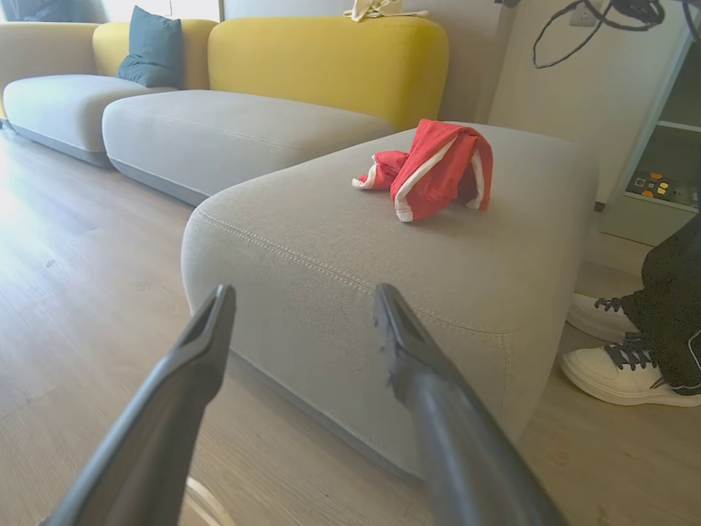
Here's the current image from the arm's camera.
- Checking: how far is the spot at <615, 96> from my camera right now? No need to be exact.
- 1.36 m.
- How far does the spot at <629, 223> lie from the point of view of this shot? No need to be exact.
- 1.40 m.
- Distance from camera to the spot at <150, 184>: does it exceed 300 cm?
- Nope.
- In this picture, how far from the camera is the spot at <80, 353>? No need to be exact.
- 0.69 m.
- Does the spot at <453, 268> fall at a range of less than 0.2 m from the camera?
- Nope.
